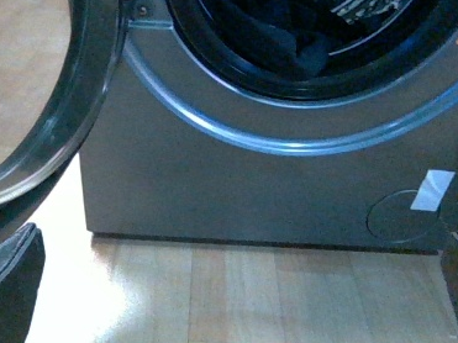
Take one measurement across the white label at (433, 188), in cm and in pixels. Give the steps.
Actual size ~ 6.7 cm
Endpoints: (423, 210), (442, 170)
Size in the image = sqrt((442 - 423)**2 + (210 - 170)**2) = 44 px
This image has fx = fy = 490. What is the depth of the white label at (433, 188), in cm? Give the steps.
Distance from the camera = focal length * actual size / size in the image = 490 * 6.7 / 44 = 74.6 cm
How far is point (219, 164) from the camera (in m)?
0.720
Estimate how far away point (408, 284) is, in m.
0.823
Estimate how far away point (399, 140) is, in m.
0.704
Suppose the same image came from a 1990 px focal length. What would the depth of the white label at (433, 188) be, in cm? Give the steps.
Distance from the camera = focal length * actual size / size in the image = 1990 * 6.7 / 44 = 303.0 cm
